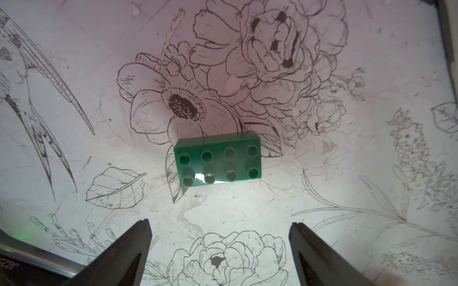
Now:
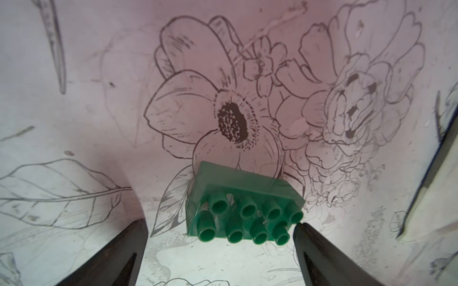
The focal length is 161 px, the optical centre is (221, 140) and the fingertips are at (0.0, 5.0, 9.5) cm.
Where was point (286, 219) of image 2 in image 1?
[246, 154]
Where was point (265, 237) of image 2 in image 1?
[235, 174]
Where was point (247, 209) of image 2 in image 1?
[204, 156]
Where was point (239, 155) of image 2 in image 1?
[199, 125]
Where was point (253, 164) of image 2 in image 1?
[214, 127]
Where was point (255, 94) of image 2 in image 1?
[185, 81]
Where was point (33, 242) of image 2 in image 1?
[116, 220]
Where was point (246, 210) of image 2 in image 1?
[204, 157]
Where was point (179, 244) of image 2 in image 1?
[195, 204]
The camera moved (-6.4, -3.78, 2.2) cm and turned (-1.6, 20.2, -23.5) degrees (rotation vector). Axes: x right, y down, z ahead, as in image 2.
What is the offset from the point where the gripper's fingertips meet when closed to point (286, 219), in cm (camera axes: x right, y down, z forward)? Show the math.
Match in image 1: (246, 154)
Lens distortion: small
Without the rotation = (246, 154) rotated by (1.6, -20.2, 23.5) degrees = (183, 147)
Parallax in x = 183 - 286 = -103 px
Pixels from centre = 183 - 221 = -38 px
Depth = (focal length * move right - pixels from centre * move ahead) / parallax = (161 * (-6.4) - (-38) * 2.2) / (-103) = (-1030.4 - (-83.6)) / (-103) = -946.8 / (-103) = 9.2 cm
Right of the camera ≈ 3.7 cm
Down from the camera ≈ 4.2 cm
From the fingertips = (right, down, depth) - fingertips = (3.7, 4.2, 9.2) - (0.0, 5.0, 9.5) = (3.7, -0.8, -0.3) cm
If I closed now, would that point be between the fingertips? maybe
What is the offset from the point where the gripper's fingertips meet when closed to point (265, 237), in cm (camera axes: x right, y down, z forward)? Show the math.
Match in image 1: (235, 174)
Lens distortion: small
Without the rotation = (235, 174) rotated by (1.6, -20.2, 23.5) degrees = (164, 162)
Parallax in x = 164 - 265 = -101 px
Pixels from centre = 164 - 221 = -57 px
Depth = (focal length * move right - pixels from centre * move ahead) / parallax = (161 * (-6.4) - (-57) * 2.2) / (-101) = (-1030.4 - (-125.4)) / (-101) = -905 / (-101) = 9.0 cm
Right of the camera ≈ 2.4 cm
Down from the camera ≈ 5.1 cm
From the fingertips = (right, down, depth) - fingertips = (2.4, 5.1, 9.0) - (0.0, 5.0, 9.5) = (2.4, 0.1, -0.5) cm
If I closed now, would that point be between the fingertips? maybe
